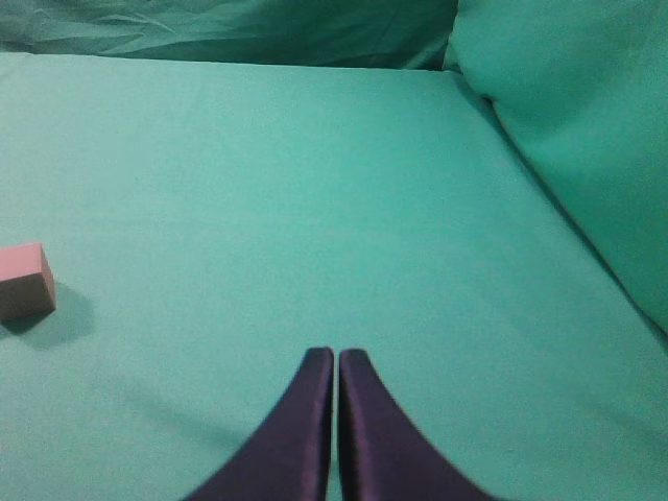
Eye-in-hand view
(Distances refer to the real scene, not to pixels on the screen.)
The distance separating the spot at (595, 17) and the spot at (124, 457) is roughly 39.3 cm.
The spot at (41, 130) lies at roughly 47.5 cm from the camera.
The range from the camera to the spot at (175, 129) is 48.7 cm.
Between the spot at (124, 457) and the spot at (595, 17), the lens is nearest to the spot at (124, 457).
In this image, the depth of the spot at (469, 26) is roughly 56.2 cm.
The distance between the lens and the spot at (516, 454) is 25.0 cm.
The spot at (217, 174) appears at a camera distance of 42.9 cm.
